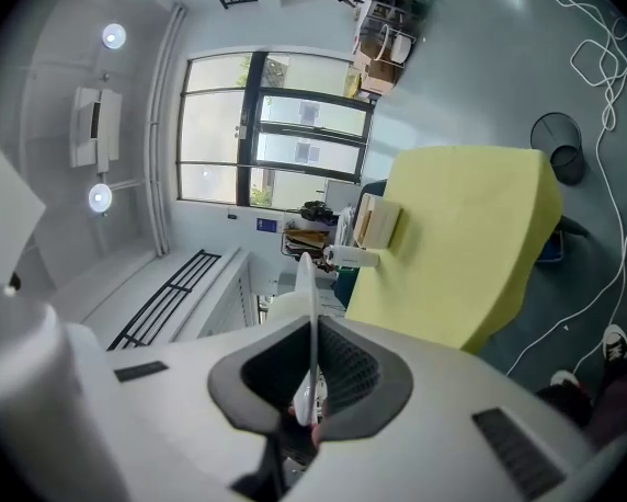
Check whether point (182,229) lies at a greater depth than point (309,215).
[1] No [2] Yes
2

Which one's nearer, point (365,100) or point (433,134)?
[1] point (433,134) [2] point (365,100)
1

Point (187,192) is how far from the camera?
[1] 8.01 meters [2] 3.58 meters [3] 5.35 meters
2

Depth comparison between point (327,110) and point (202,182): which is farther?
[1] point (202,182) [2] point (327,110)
1

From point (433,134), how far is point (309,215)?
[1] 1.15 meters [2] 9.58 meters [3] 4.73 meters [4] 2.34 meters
4

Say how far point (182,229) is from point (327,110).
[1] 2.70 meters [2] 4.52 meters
2

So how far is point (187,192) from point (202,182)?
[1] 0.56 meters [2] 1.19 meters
1

